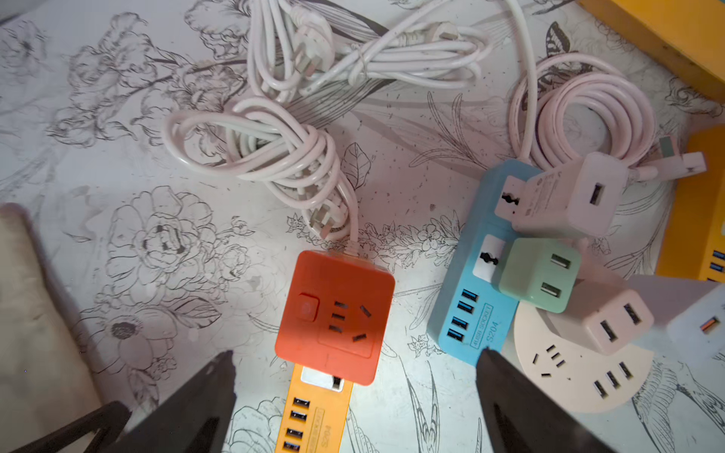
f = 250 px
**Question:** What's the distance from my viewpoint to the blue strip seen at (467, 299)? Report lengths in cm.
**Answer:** 20.5 cm

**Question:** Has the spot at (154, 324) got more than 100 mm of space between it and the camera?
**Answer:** yes

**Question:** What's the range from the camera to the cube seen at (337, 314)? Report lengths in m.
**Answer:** 0.146 m

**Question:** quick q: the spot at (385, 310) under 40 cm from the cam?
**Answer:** yes

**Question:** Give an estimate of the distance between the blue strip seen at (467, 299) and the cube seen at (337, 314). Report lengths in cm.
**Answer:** 11.7 cm

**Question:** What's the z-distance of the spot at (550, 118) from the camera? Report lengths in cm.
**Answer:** 22.6 cm

